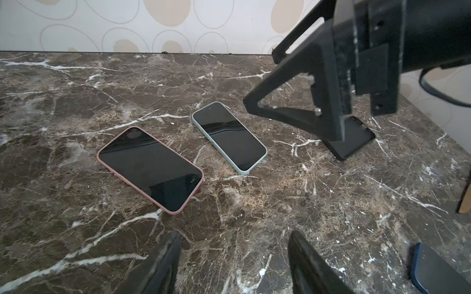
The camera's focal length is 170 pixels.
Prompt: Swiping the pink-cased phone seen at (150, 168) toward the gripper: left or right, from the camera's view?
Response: right

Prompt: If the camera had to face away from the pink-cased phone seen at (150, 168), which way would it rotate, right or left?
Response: right

